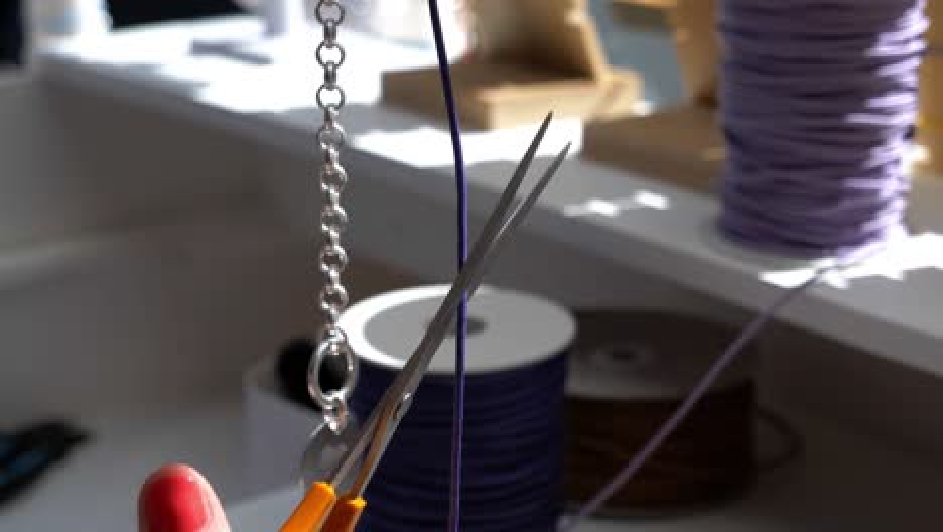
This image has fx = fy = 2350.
Measure the straight-line distance from the scissor blade at (x=442, y=321) to the metal jump ring at (x=319, y=365). I need it in cm. Leave out the unit.
=> 3.6
Does the metal jump ring at (x=319, y=365) fall at a range of less than 60 cm from the camera?
=> yes
Could you tell me how far apart point (x=716, y=269) and point (x=659, y=395) really are (cm)? Leave out the unit.
=> 5.8
how far apart point (x=815, y=379) and point (x=903, y=267)
I need it in cm. Leave out the unit.
=> 13.5
